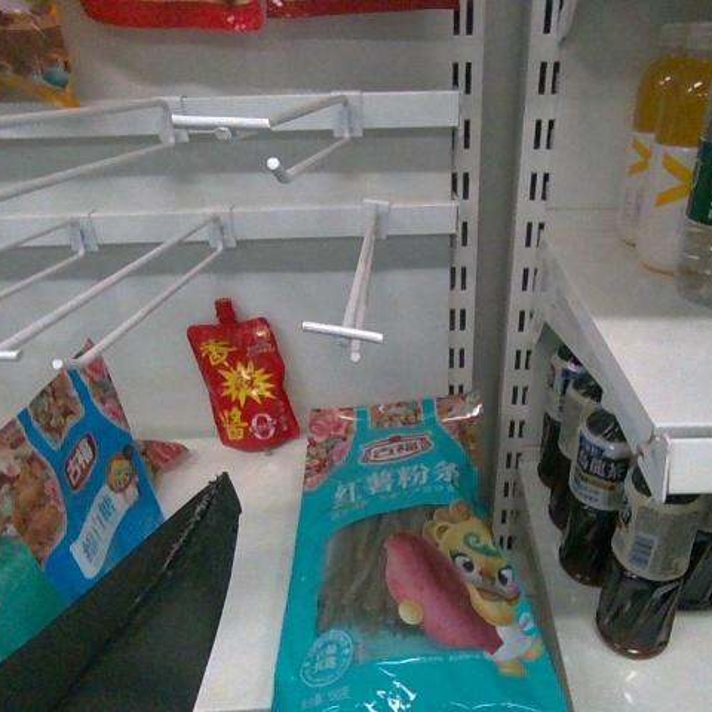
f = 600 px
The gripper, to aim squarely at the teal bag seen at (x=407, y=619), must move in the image down.
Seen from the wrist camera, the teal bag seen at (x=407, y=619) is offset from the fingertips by 2.1 centimetres to the left.
